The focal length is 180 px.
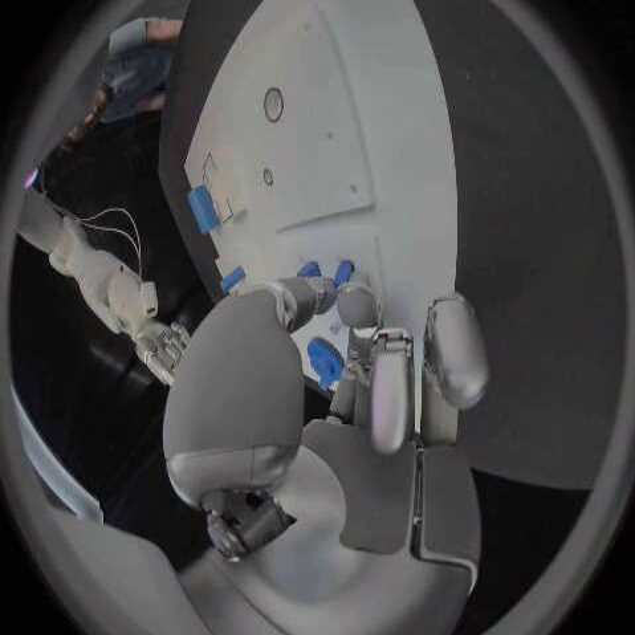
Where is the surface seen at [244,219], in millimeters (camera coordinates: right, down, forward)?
(-92, -99, 206)

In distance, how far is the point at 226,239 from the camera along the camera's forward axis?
0.268m

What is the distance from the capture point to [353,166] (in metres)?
0.095

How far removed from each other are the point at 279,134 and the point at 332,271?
0.100 m

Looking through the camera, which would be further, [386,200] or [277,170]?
[277,170]

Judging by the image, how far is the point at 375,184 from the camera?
3.84 inches

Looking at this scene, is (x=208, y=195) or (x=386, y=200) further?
(x=208, y=195)

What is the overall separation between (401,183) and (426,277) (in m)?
0.051

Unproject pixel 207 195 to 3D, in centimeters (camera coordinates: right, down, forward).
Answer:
(-16.8, -14.9, 22.4)

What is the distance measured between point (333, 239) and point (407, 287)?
0.064m

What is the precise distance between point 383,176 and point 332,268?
0.074m

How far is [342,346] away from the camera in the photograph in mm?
216

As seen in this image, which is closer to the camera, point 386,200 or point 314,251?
point 386,200

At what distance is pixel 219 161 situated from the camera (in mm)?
158

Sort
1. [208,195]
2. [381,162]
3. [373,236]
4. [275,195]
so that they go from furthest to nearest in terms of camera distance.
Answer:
[208,195] → [275,195] → [373,236] → [381,162]

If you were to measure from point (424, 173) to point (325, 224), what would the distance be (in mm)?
81

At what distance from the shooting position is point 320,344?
23.1cm

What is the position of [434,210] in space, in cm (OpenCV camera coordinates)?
(6.6, -4.9, 8.3)

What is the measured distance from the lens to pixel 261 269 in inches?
9.28

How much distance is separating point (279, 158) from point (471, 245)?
0.474 feet

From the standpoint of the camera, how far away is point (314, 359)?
246mm

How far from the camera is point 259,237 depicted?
0.672 ft

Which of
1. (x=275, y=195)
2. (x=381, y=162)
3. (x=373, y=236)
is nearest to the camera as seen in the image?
(x=381, y=162)
